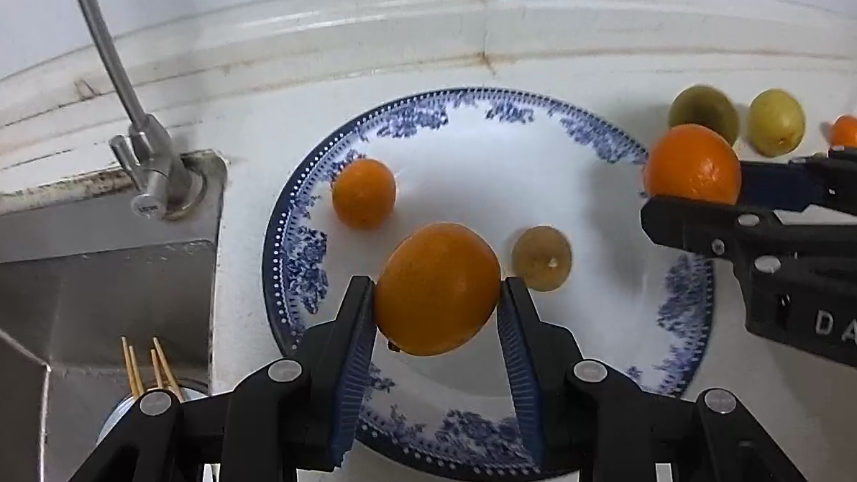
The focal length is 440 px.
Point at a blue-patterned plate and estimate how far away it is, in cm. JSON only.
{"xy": [499, 163], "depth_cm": 24.0}
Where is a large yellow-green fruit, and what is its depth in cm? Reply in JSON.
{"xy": [774, 127], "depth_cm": 23.7}
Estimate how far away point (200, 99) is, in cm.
28.2
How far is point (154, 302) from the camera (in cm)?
25.1
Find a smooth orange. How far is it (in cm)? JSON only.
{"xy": [435, 293], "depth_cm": 10.8}
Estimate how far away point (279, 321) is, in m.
0.166
